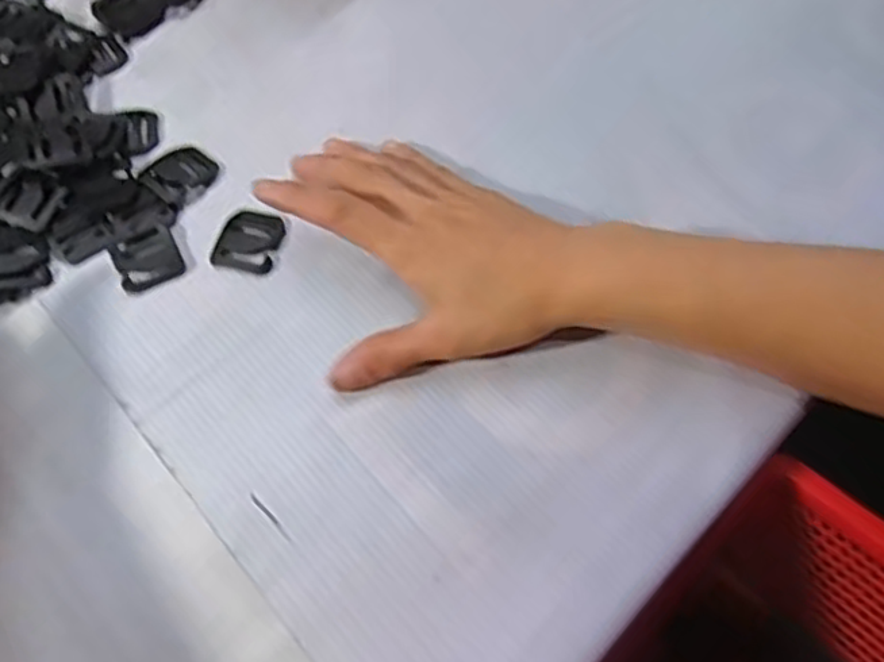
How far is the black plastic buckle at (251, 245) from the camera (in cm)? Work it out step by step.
Opposite edges: (218, 235), (279, 247)
Actual size ≈ 3.1 cm
Size in the image = √((279 - 218)² + (247 - 235)²) = 62 px
Focal length ≈ 800 px
Depth = focal length · actual size / size in the image = 800 · 3.1 / 62 = 40.0 cm
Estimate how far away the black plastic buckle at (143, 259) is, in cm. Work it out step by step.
Opposite edges: (118, 273), (178, 247)
Actual size ≈ 3.2 cm
Size in the image = √((178 - 118)² + (273 - 247)²) = 65 px
Depth = focal length · actual size / size in the image = 800 · 3.2 / 65 = 39.4 cm
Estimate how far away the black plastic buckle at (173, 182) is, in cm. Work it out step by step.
Opposite edges: (158, 197), (203, 152)
Actual size ≈ 3.3 cm
Size in the image = √((203 - 158)² + (197 - 152)²) = 64 px
Depth = focal length · actual size / size in the image = 800 · 3.3 / 64 = 41.2 cm
